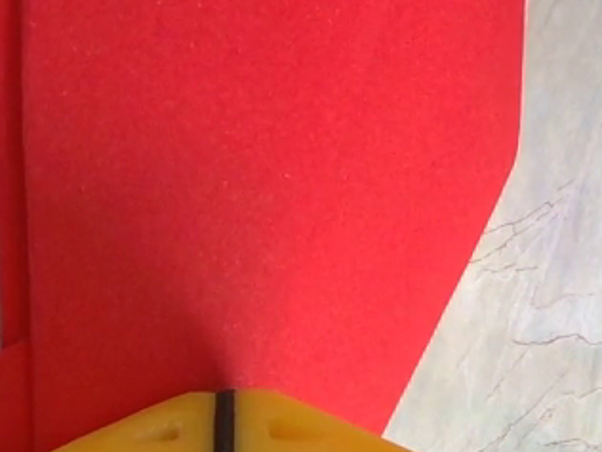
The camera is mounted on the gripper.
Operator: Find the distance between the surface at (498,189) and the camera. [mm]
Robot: 134 mm
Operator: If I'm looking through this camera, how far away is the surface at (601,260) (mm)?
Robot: 172 mm
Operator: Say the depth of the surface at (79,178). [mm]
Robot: 74 mm
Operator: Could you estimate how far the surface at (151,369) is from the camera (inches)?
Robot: 3.4 in
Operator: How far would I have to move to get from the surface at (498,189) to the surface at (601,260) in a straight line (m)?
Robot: 0.050 m
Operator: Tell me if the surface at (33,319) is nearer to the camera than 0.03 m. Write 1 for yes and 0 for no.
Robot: 0
